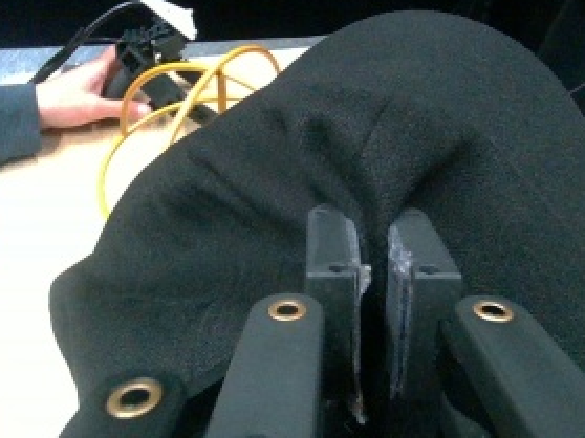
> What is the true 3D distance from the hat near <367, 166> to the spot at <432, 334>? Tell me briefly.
roughly 4.7 cm
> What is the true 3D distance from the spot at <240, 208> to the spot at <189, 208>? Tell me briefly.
roughly 1.6 cm
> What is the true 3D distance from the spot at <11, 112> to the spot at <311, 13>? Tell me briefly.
roughly 125.7 cm
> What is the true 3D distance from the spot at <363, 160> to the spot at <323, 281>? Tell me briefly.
roughly 4.4 cm
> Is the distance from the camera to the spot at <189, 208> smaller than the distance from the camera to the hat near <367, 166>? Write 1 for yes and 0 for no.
0
